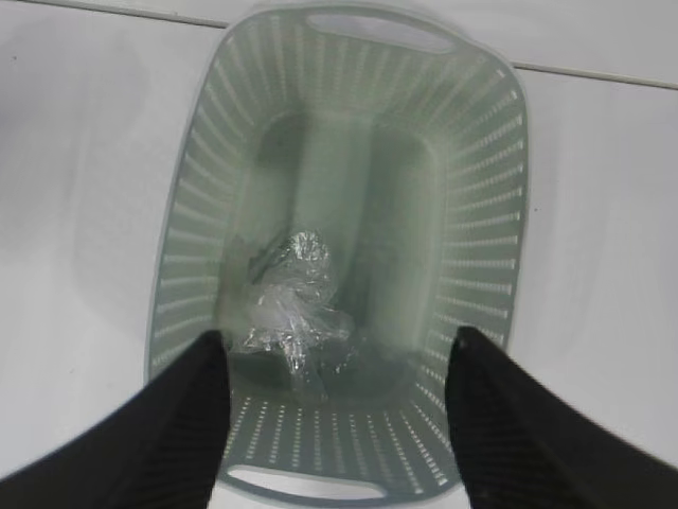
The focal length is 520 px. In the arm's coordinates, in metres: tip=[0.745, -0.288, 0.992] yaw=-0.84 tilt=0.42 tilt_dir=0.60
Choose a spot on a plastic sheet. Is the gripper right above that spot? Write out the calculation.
Plastic sheet: at (291, 308)
Where the gripper would land: (312, 279)
Gap right in the image: about -0.011 m
Gap up in the image: about -0.014 m
Image right, in the arm's axes = (cos(yaw), sin(yaw)) = (cos(-0.84), sin(-0.84)) = (0.667, -0.745)
Image up, in the arm's axes = (-sin(yaw), cos(yaw)) = (0.745, 0.667)
Move = gap right * image right + gap up * image up = -0.011 * (0.667, -0.745) + (-0.014) * (0.745, 0.667) = (-0.018, -0.001) m
Goal = tip + move = (0.745, -0.288) + (-0.018, -0.001) = (0.727, -0.289) m
Length of the move = sqrt((-0.018)^2 + (-0.001)^2) = 0.018 m
Lined up (within 0.02 m)? 0.018 < 0.02, so yes
